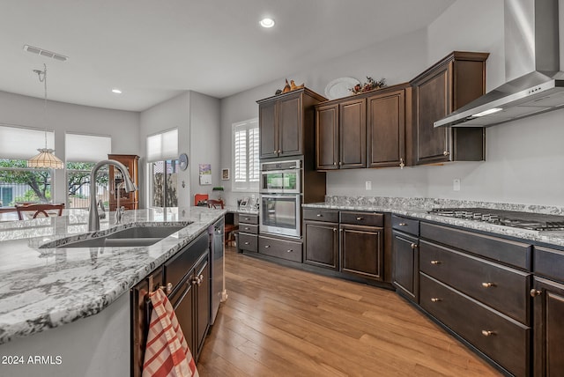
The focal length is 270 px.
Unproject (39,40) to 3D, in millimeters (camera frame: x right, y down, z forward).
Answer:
(-3176, -1931, 3521)

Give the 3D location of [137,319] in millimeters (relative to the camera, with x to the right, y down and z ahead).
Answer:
(-455, 413, 851)

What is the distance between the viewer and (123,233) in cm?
181

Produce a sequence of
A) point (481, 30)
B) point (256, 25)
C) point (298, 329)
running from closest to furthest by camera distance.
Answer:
point (298, 329) → point (481, 30) → point (256, 25)

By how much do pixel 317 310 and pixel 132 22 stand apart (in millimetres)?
3806

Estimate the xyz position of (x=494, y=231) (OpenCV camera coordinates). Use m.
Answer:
(1.33, 0.27, 1.68)

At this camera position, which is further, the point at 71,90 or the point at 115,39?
the point at 71,90

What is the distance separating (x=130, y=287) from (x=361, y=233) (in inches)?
108

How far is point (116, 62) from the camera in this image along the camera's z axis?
164 inches

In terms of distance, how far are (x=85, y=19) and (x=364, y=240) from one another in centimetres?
412

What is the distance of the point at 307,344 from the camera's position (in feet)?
6.48

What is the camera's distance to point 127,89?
17.5 feet

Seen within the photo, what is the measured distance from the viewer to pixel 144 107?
6.41 metres

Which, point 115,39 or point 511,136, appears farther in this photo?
point 115,39

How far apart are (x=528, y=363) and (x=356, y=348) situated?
37.6 inches

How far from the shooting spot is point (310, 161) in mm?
3850

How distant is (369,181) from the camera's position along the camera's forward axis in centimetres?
373

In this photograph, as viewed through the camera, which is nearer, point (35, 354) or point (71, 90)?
point (35, 354)

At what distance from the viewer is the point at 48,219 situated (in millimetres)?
2010

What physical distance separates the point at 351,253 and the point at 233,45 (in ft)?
10.4

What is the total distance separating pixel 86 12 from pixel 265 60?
7.34 feet

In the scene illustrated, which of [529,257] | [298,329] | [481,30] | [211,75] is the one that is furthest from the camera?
[211,75]

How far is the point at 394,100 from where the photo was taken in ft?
10.4
